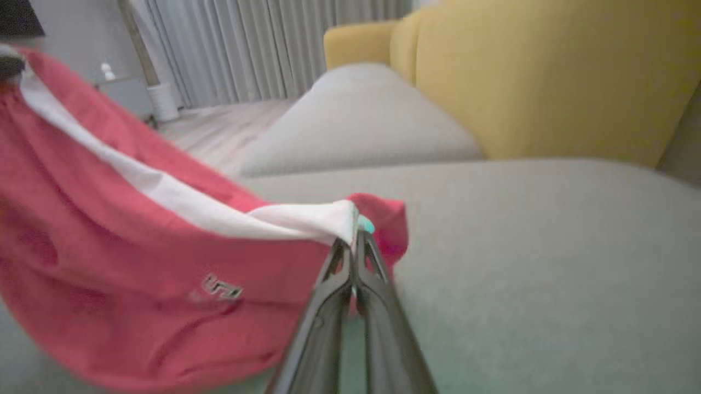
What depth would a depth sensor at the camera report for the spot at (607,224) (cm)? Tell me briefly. About 24.8 cm from the camera.
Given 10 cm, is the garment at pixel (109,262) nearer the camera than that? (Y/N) N.
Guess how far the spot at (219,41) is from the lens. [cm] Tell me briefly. About 323.2 cm.
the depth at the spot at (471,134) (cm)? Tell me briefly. 69.1 cm from the camera.
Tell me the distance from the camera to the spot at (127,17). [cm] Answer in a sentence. The spot at (127,17) sits about 249.5 cm away.
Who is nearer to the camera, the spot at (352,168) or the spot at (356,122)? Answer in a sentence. That would be the spot at (352,168).
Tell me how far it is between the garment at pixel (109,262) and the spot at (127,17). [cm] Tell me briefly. Roughly 369.5 cm.
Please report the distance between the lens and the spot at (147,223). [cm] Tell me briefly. Close to 14.0 cm.
